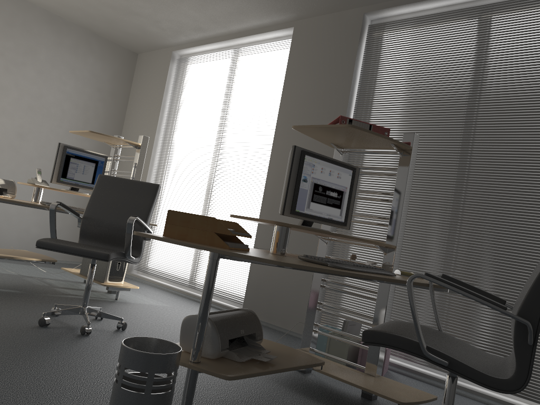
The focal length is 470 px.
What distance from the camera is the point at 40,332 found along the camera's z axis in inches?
111

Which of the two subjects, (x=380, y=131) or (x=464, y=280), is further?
(x=464, y=280)

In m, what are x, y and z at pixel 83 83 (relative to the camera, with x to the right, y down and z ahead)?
(-2.40, -1.53, 6.00)

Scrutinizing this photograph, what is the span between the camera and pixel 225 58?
5599mm

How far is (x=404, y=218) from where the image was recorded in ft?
9.02

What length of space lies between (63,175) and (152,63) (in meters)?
2.58

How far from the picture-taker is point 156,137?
5962 millimetres

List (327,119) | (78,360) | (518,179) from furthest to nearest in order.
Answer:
(327,119) > (518,179) > (78,360)

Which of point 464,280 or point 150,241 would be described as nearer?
point 464,280

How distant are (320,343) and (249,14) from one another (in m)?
3.27

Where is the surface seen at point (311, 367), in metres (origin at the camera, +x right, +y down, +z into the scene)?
(0.19, 0.76, 2.15)

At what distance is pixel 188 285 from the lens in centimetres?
516

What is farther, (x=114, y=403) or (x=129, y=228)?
(x=129, y=228)

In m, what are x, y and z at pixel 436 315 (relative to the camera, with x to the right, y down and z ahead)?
(0.74, 0.50, 2.07)

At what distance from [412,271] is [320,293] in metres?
0.96

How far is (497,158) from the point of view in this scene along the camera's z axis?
332 cm

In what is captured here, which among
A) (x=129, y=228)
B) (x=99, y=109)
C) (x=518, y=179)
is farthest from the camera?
(x=99, y=109)

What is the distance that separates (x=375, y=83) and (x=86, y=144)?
3.90 metres

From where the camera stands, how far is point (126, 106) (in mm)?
6499

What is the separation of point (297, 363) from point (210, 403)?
0.47m

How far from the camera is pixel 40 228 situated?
5.76 meters

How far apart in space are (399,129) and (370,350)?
192cm

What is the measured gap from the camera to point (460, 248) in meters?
3.37
